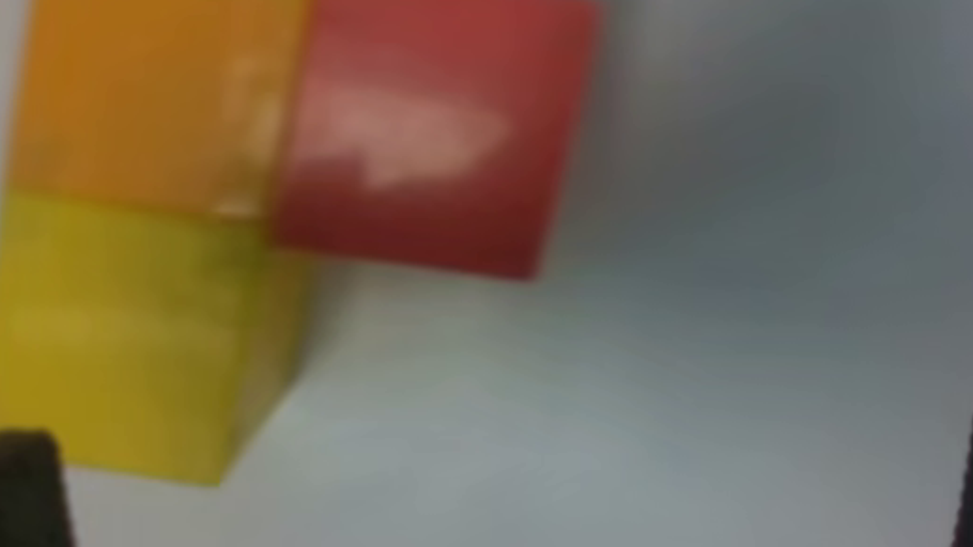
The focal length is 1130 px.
Query: What's the sideways correction so the jaws line up with the yellow block seen at [141, 331]?
Result: 1.9 inches left
Query: Please identify which of the red block seen at [436, 108] and the orange block seen at [169, 14] is closest to the gripper fingertips.
Result: the red block
Query: Forward distance along the approach axis, fingertips to the yellow block seen at [141, 331]?
Result: roughly 1.6 inches
